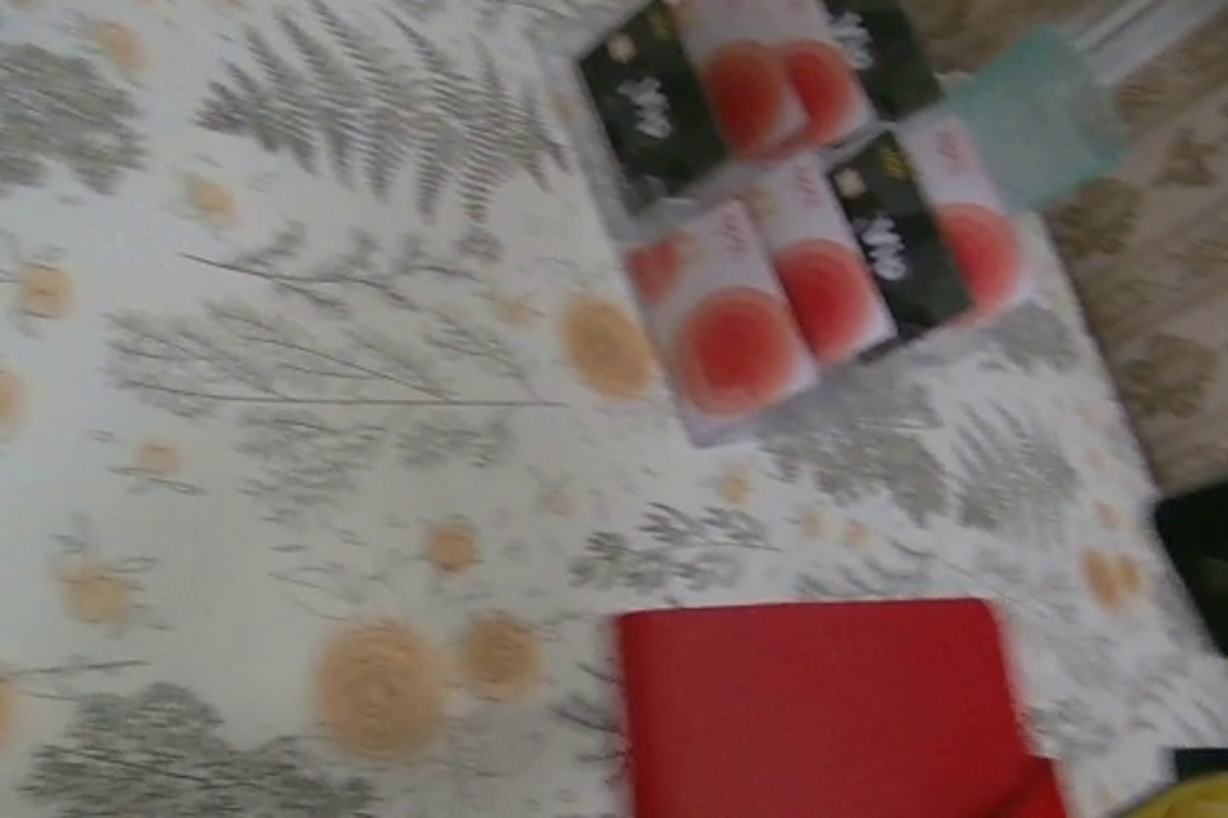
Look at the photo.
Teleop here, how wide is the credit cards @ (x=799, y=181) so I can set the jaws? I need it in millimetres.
35
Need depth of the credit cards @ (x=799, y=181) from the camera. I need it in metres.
0.41
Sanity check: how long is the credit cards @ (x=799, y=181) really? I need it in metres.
0.09
